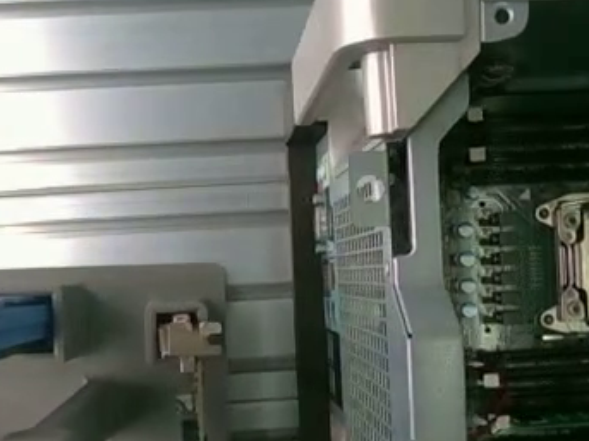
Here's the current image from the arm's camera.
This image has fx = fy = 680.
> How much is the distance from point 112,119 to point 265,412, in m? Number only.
0.181
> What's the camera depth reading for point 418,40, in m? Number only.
0.213
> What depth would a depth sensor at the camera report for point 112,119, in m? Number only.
0.369
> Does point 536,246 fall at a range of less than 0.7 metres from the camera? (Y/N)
Y.
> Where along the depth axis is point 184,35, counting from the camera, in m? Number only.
0.376
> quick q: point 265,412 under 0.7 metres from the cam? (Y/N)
Y.
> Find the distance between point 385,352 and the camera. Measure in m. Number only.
0.233
